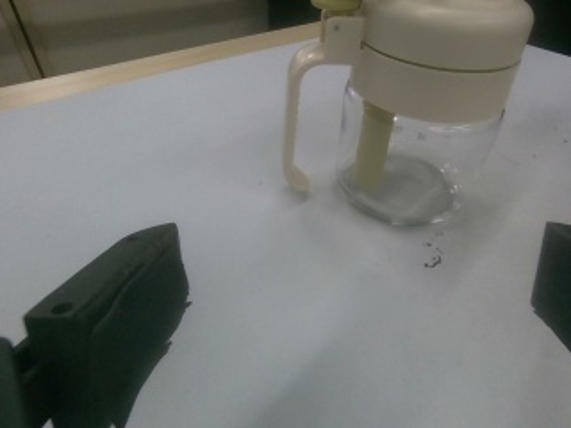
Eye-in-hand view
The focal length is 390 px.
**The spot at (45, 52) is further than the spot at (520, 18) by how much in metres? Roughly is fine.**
~1.12 metres

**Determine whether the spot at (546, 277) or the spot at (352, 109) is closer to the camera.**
The spot at (546, 277)

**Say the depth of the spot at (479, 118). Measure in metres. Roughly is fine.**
~0.17 metres

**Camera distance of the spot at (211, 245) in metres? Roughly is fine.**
~0.21 metres

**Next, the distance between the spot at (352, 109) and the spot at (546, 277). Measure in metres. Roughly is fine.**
~0.14 metres

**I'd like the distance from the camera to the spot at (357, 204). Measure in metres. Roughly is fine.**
~0.23 metres

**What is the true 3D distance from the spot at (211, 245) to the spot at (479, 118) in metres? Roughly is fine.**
~0.15 metres

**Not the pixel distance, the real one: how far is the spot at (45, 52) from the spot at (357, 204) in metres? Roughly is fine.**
~1.40 metres

